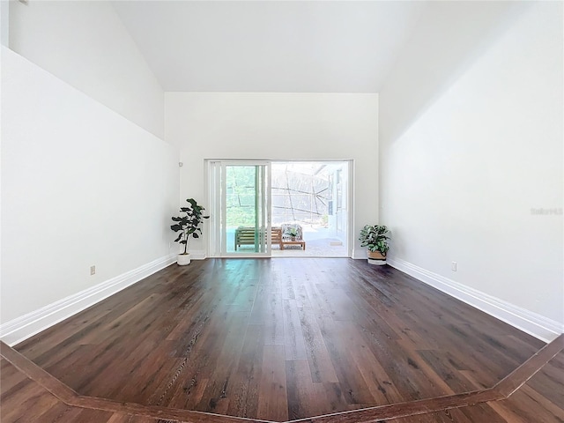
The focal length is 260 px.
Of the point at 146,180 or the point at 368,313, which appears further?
the point at 146,180

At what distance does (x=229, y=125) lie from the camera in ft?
18.3

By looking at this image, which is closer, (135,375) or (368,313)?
(135,375)

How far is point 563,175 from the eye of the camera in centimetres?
205

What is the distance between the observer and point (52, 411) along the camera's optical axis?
1337 millimetres

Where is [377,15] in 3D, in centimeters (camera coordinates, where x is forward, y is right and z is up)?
(402, 148, 303)

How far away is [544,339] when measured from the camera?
84.1 inches

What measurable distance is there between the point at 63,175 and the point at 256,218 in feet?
11.8

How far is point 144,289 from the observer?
3.49 meters

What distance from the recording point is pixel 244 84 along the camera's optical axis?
533 cm

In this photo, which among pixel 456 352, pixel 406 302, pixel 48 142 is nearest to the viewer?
pixel 456 352

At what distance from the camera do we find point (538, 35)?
2.24 meters

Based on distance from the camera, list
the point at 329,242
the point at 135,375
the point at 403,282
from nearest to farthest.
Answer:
the point at 135,375 → the point at 403,282 → the point at 329,242

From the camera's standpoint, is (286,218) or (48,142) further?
(286,218)

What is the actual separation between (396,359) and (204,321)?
166 centimetres

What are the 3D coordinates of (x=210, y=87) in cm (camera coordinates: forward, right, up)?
(543, -150, 258)

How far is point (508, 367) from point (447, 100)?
3.04 meters

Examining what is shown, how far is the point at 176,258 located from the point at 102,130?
286cm

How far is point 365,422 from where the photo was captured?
1.27 metres

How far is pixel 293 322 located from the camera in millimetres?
2420

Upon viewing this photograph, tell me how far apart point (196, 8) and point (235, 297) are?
14.0ft

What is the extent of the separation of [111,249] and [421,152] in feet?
15.1

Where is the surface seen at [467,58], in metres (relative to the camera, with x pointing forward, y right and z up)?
(3.05, 2.17, 1.79)
